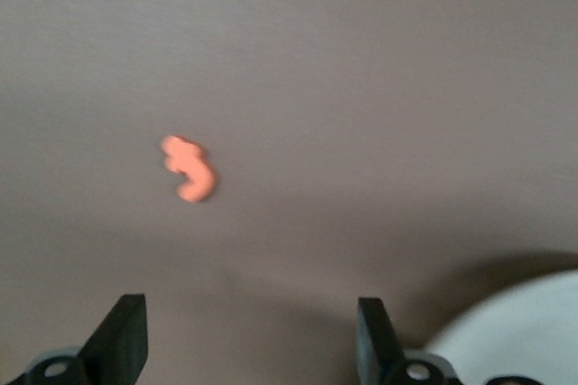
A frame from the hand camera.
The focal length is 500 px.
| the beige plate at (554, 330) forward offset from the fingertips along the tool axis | 5.2 centimeters |
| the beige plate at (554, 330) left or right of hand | Right |
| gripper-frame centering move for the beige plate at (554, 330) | Right 13.1 centimeters, down 3.2 centimeters |
